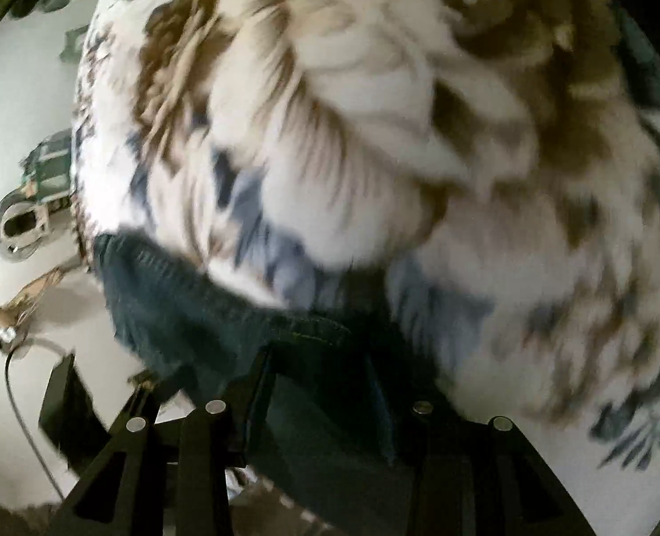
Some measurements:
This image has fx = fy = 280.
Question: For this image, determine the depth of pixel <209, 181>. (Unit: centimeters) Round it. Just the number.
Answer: 15

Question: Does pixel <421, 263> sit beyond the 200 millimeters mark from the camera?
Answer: No.

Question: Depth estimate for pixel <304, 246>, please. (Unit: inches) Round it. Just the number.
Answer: 5

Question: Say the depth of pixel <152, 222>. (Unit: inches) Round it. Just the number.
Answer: 8

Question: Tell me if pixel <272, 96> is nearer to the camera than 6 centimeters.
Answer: No.

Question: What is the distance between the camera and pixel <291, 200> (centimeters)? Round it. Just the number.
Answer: 12

